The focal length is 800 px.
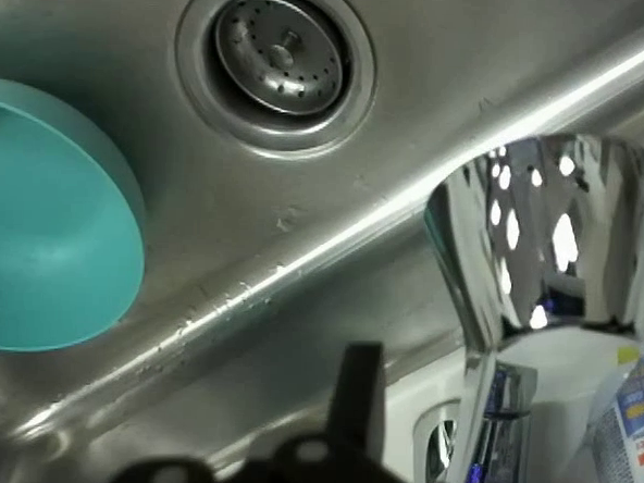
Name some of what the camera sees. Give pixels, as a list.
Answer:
- faucet spout [556,243]

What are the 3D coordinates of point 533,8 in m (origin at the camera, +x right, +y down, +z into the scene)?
(0.117, -0.129, 0.435)

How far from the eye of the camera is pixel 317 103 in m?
0.489

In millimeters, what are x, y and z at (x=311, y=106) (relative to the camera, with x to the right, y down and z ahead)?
(-5, -81, 490)

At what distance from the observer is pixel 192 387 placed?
1.874ft

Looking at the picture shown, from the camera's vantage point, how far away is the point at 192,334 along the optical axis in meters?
0.571

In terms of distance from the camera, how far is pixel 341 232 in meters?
0.525

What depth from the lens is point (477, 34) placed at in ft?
1.469

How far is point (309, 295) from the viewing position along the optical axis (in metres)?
0.526

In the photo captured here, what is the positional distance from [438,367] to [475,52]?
0.593 ft

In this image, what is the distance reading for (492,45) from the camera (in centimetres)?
45.0

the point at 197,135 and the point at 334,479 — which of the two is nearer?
the point at 334,479

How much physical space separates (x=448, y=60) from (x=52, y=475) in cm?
40.6

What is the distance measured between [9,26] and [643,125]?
35.1 cm

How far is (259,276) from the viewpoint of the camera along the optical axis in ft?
1.800

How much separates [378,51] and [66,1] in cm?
17.0

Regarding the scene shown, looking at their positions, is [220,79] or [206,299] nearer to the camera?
[220,79]

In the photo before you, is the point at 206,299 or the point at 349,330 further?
the point at 206,299
